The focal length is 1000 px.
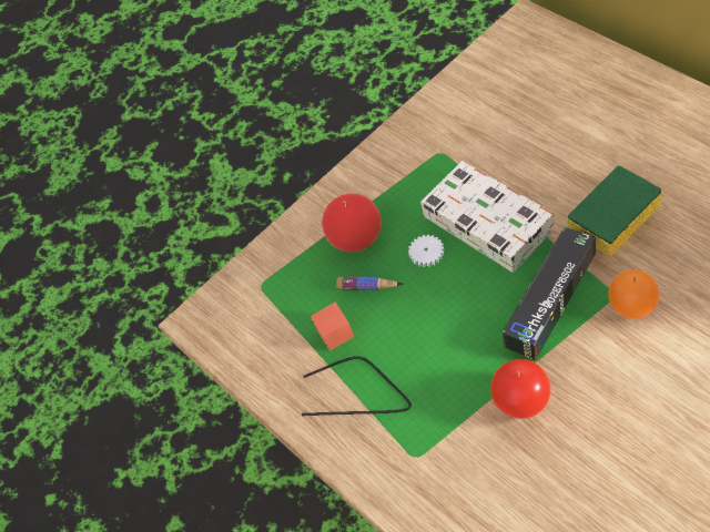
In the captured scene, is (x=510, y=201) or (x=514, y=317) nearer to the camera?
(x=514, y=317)

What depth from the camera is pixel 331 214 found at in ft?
4.557

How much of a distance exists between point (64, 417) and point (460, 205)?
4.393 feet

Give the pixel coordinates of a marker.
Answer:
(364, 284)

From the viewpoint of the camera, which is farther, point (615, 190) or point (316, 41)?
point (316, 41)

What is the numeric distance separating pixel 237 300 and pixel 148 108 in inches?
63.02

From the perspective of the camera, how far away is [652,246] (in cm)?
134.0

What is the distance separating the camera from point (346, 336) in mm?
1346

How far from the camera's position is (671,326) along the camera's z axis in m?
1.269

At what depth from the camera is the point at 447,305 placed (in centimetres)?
135.3

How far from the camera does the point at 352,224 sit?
137.5 cm

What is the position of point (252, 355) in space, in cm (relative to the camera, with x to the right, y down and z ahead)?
(-14.1, 12.3, 137.2)

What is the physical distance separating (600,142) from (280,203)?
4.116 ft

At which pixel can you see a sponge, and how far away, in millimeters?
[616,210], 1341 millimeters

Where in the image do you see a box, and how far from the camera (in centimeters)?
[488, 215], 137.6 centimeters

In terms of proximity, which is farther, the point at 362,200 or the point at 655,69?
the point at 655,69

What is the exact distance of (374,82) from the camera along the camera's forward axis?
275.8cm

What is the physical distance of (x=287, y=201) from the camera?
8.469 feet

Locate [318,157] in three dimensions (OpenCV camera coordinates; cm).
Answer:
(-9.5, -28.6, 264.3)

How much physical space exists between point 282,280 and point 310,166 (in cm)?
123.3
